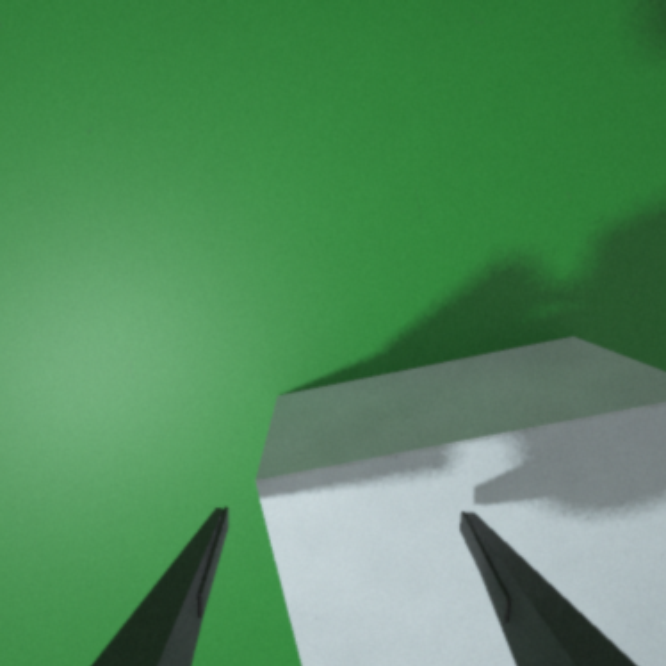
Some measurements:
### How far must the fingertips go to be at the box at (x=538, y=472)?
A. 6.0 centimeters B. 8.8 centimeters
A.

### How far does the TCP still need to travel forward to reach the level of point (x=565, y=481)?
1.0 centimeters

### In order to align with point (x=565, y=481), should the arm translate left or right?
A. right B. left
A.

